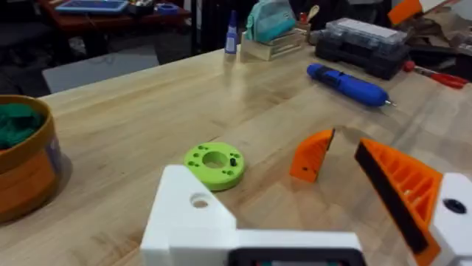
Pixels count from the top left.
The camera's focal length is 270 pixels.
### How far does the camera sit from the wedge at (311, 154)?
15.0 in

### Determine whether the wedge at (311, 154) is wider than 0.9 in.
Yes

